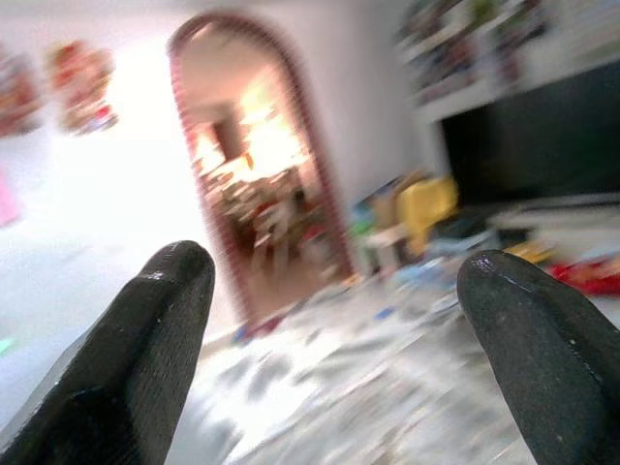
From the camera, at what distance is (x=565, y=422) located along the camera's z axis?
0.07 m

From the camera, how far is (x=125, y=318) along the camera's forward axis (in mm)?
66

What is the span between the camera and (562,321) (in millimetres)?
68

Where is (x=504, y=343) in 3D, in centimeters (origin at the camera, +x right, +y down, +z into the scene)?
(4.1, 2.3, 8.4)

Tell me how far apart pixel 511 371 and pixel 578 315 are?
0.02 metres

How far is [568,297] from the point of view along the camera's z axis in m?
0.07

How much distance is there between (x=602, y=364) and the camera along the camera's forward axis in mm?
62

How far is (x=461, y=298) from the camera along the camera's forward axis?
106 millimetres

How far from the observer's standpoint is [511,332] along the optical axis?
0.08m

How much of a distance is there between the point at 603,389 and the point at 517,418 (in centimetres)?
2.8

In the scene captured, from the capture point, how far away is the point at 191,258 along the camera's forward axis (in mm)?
92

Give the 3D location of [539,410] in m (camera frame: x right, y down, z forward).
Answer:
(0.043, 0.033, 0.075)

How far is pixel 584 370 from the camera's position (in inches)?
2.46

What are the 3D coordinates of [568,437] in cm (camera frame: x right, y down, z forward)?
(4.4, 3.5, 6.8)
